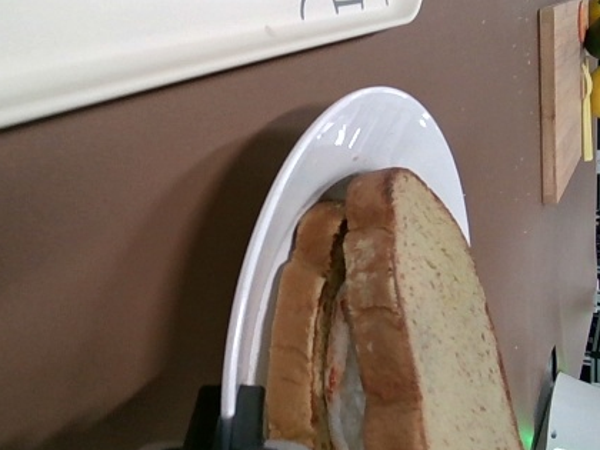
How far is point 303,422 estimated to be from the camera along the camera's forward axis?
17.9cm

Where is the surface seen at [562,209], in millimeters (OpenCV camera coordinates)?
(388, -24, 845)

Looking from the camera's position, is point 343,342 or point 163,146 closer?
point 163,146

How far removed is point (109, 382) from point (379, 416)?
8.1cm

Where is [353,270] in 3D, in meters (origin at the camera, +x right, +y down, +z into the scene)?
(0.018, 0.015, 0.191)

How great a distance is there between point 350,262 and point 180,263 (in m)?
0.06

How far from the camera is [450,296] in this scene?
0.22 metres

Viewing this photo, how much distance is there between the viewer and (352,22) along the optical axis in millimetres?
250

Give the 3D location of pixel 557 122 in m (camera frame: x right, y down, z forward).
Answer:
(0.309, -0.124, 0.680)

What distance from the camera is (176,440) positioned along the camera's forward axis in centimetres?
17.0

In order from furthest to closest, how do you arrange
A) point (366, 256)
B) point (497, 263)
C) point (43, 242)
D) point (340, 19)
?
point (497, 263) > point (340, 19) > point (366, 256) > point (43, 242)

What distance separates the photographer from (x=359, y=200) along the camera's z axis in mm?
201

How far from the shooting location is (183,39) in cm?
16.2

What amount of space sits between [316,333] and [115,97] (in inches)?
4.01

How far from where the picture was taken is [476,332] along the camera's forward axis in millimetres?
229

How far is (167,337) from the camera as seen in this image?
0.540 ft

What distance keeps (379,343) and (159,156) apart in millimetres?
90

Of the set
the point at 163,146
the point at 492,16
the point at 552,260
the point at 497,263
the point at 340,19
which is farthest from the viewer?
the point at 552,260

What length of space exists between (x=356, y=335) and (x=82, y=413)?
87mm

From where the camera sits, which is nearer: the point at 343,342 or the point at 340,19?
the point at 343,342

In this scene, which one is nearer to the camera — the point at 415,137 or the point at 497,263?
the point at 415,137

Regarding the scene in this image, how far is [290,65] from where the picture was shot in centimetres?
21.4

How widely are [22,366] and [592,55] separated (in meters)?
0.94
